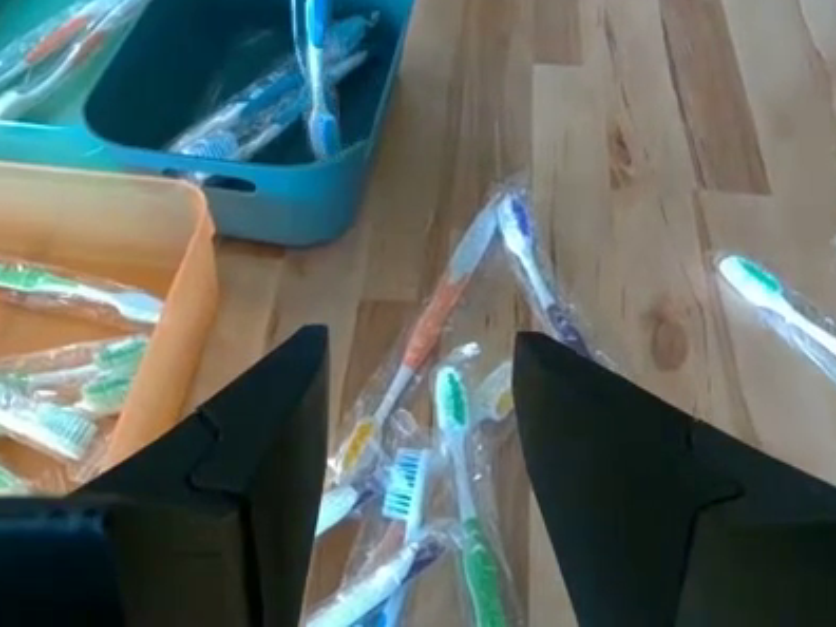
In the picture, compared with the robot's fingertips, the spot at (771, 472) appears lower.
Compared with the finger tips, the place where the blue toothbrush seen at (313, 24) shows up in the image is higher.
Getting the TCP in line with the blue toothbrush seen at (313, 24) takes 3 centimetres left and 5 centimetres up.
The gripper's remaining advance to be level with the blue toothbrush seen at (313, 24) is 25 centimetres.
